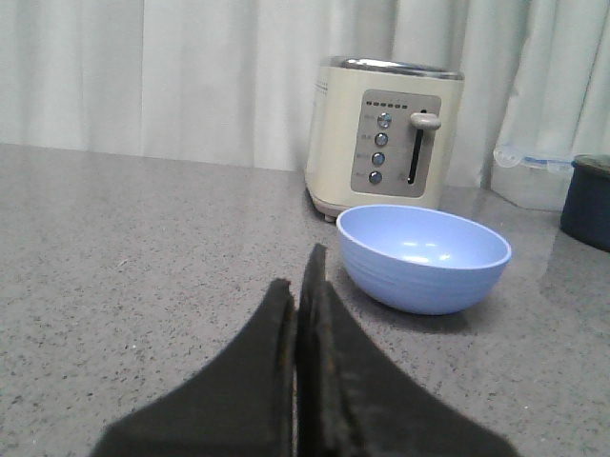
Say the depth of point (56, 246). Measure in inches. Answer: 16.4 inches
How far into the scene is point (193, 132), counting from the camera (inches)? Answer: 29.7 inches
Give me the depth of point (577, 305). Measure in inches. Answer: 16.0 inches
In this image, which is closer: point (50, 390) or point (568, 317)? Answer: point (50, 390)
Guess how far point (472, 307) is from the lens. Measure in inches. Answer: 15.1 inches
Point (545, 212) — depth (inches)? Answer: 27.2 inches
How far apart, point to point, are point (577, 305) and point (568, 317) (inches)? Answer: 1.2 inches
